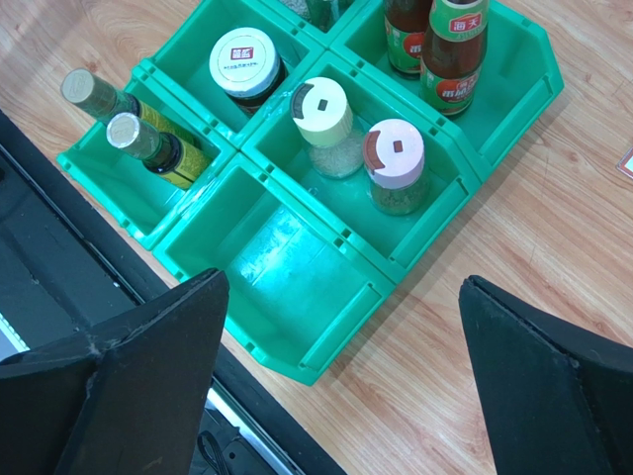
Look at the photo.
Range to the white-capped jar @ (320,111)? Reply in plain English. I'd estimate 0.339m.
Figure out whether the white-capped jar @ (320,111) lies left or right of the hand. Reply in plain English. Going by the photo, left.
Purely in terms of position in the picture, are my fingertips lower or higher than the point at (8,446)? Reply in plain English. In the picture, the fingertips appear higher than the point at (8,446).
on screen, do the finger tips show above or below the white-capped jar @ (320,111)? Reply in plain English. In the picture, the finger tips are below the white-capped jar @ (320,111).
